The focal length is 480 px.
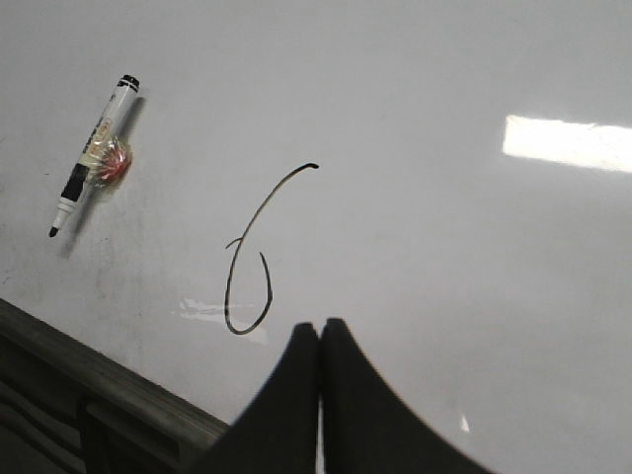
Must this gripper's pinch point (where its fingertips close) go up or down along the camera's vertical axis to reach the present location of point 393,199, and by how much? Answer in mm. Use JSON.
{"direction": "up", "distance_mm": 48}

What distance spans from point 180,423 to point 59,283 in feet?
0.547

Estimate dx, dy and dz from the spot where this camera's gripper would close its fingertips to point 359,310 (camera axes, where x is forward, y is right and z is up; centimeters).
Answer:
(15.6, 2.2, -1.6)

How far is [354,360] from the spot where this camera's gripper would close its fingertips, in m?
0.026

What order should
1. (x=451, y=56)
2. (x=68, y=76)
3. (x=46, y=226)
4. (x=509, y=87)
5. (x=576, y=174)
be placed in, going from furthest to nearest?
(x=68, y=76)
(x=46, y=226)
(x=451, y=56)
(x=509, y=87)
(x=576, y=174)

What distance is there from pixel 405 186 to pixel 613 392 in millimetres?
144

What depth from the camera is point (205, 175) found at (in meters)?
0.356

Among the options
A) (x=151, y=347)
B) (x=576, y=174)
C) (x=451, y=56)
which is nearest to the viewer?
(x=576, y=174)

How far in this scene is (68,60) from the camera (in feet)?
1.632

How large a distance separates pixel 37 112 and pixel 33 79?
49 mm

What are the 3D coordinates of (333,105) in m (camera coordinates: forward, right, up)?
(0.328, 0.009, 0.082)

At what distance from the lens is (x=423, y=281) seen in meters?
0.263

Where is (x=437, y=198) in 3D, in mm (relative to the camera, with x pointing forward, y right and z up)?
(275, 67, 16)

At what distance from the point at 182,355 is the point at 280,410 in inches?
10.11

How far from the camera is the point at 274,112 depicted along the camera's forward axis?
349 millimetres

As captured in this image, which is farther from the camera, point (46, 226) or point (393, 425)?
point (46, 226)

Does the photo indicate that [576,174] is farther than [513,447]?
Yes

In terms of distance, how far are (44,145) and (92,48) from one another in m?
0.108

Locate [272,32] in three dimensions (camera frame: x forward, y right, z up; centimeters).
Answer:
(38.4, -3.8, 15.4)

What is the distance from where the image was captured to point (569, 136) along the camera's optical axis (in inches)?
10.10

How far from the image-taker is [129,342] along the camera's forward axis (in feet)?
1.098

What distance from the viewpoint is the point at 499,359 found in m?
0.237

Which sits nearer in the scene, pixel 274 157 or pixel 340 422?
pixel 340 422

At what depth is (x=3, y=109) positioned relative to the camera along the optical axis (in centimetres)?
51.7

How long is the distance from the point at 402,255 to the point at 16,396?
0.494 m

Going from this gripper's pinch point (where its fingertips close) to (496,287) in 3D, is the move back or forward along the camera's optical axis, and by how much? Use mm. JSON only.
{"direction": "forward", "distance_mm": 130}

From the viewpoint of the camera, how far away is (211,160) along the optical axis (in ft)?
1.177
